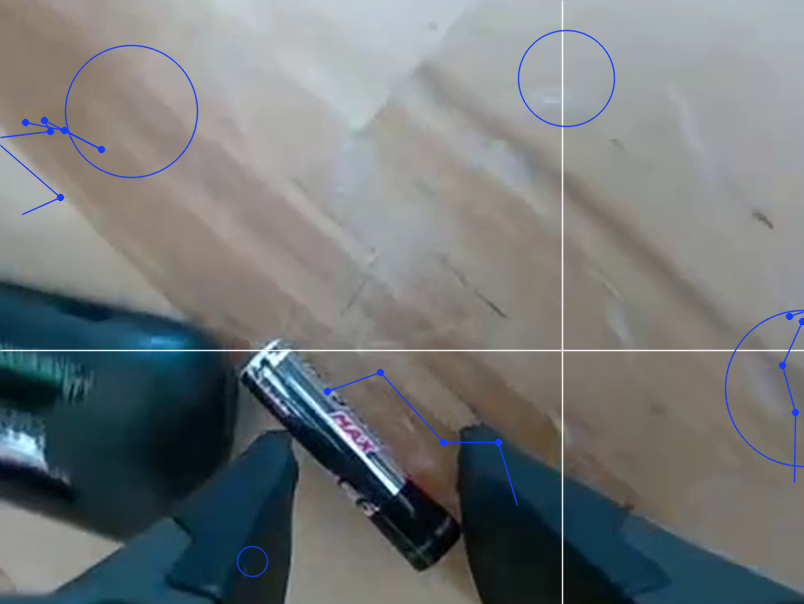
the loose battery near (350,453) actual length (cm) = 3.9
